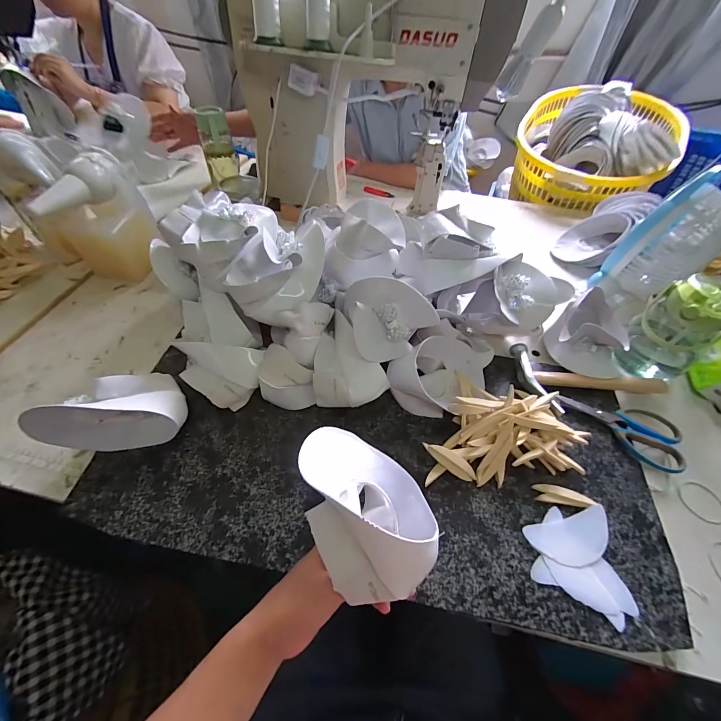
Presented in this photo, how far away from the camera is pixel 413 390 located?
456 mm

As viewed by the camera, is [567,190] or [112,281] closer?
[112,281]

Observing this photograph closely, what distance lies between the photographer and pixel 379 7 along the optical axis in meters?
0.61

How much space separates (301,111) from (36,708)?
1103 millimetres

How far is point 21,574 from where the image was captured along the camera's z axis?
0.50 m

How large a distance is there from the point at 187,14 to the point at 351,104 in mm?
1548

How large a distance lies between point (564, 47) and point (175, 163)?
1.90m

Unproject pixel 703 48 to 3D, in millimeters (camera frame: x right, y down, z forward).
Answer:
(1493, -1359, 1425)

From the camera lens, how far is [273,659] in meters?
0.27

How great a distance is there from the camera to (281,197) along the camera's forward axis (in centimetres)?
90.2

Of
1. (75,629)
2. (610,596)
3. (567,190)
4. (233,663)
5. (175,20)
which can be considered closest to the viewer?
(233,663)

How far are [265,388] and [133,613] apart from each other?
51.1cm

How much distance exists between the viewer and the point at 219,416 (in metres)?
0.48

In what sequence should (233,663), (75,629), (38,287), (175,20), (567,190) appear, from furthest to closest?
1. (175,20)
2. (567,190)
3. (38,287)
4. (75,629)
5. (233,663)

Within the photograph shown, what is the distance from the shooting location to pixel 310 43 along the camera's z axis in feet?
2.04

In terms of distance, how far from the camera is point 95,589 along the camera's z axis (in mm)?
524

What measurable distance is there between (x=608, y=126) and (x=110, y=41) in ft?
5.07

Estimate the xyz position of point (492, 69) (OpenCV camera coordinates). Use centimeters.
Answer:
(25.8, -56.7, 63.9)

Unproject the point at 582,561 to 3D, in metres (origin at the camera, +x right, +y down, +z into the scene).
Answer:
(0.262, 0.236, 0.386)

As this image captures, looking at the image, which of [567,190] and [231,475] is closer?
[231,475]

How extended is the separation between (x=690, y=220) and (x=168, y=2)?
8.271 feet

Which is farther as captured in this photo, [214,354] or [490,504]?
[214,354]

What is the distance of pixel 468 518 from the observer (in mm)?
417
